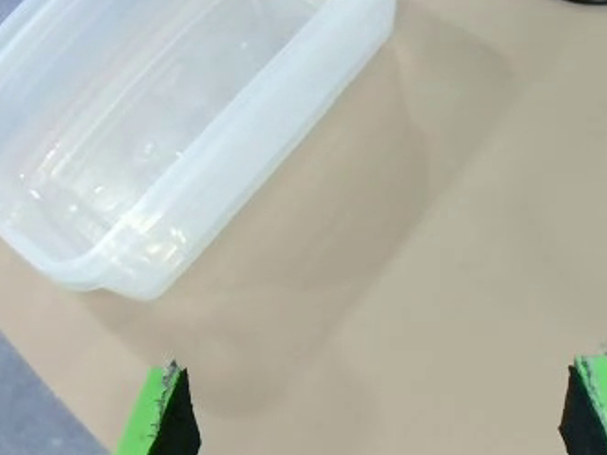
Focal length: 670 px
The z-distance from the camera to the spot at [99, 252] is 35 centimetres.
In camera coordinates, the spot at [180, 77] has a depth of 52 centimetres.
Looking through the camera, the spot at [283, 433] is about 41 centimetres away.
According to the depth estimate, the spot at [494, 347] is 40 centimetres from the camera.
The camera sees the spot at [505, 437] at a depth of 38 centimetres.
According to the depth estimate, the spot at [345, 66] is 47 centimetres from the camera.
